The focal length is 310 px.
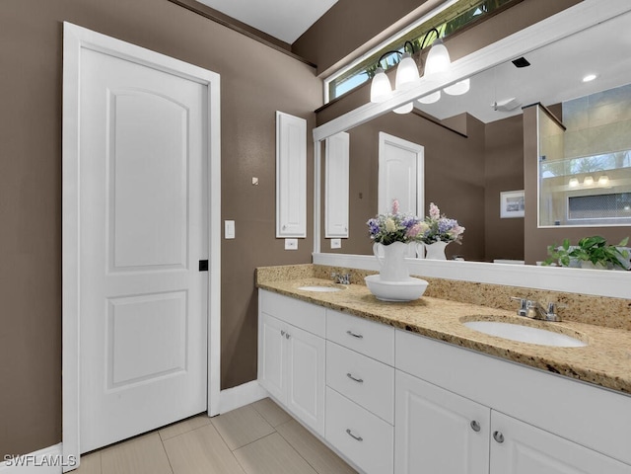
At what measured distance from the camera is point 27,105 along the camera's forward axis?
1.46 meters

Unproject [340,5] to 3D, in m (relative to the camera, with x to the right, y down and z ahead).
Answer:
(0.18, -1.70, 2.25)

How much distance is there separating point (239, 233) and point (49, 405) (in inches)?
51.6

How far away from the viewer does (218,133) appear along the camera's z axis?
2008 millimetres

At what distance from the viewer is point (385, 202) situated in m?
2.07

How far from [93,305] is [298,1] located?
2421 mm

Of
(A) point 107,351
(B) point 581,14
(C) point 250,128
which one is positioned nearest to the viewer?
(B) point 581,14

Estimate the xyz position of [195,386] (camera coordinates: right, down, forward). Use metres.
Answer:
(-0.77, 0.96, 1.97)

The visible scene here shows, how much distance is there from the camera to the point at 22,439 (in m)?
1.45

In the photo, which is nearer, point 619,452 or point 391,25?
point 619,452

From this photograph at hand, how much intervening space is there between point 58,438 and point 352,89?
2679 mm

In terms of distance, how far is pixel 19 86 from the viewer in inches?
56.7

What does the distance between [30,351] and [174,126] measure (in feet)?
4.56

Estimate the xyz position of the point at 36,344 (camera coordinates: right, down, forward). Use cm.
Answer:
(-135, 52, 148)

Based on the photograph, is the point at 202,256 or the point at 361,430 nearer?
the point at 361,430

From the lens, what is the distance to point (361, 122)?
2.13 meters

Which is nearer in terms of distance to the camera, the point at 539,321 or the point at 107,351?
the point at 539,321

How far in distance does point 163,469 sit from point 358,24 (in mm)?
2917

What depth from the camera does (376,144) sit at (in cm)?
213

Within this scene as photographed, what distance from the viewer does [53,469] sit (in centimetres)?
150

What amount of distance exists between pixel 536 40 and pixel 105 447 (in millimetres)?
2902

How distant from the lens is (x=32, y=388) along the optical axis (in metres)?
1.47

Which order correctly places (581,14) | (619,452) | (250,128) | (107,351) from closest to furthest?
(619,452) → (581,14) → (107,351) → (250,128)
